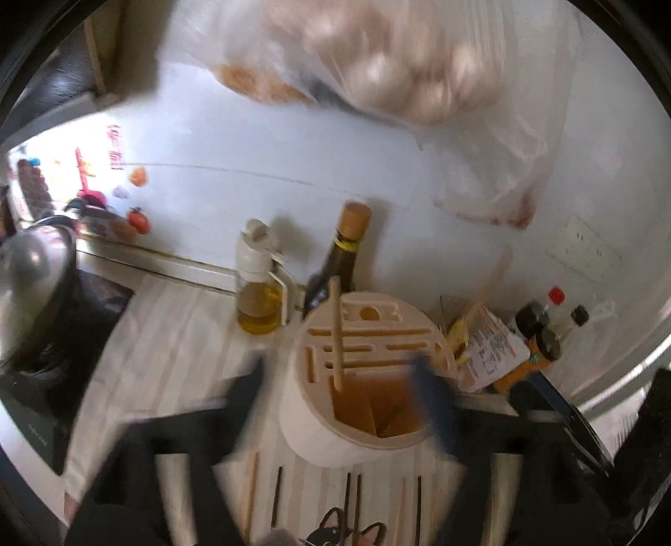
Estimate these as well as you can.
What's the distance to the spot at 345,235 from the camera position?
279 mm
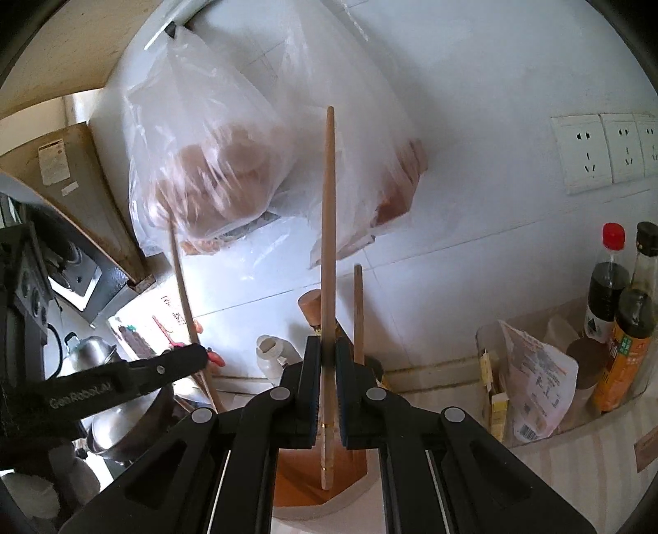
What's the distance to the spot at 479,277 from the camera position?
271 mm
